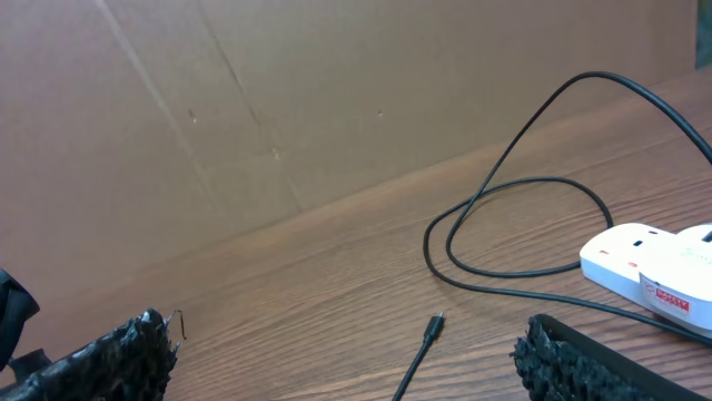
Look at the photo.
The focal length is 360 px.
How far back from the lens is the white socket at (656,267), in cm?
23.8cm
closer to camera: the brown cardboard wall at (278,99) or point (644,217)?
point (644,217)
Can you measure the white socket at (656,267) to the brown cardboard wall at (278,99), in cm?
52.0cm
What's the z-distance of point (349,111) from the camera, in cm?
59.3cm
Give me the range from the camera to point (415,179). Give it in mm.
595mm
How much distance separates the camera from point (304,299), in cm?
43.5cm
